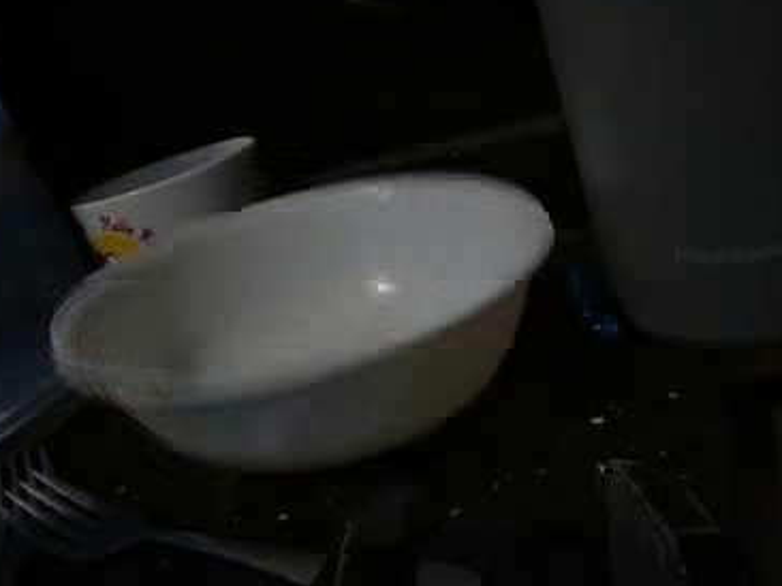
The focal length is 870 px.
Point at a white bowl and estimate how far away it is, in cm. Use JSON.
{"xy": [308, 319], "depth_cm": 32.5}
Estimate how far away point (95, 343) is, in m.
0.290
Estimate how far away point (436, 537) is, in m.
0.216
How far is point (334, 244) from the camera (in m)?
0.336
